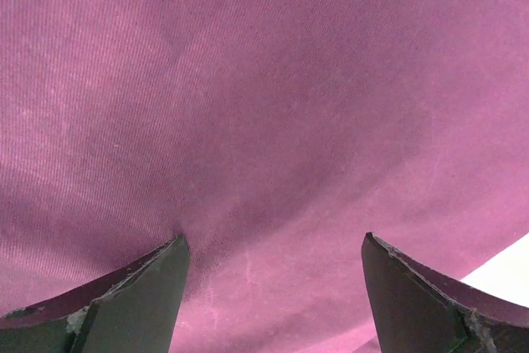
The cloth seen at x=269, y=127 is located 5 centimetres from the end effector's fingertips.
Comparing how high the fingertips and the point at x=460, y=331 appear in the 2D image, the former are higher.
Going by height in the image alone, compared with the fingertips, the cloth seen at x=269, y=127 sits higher.
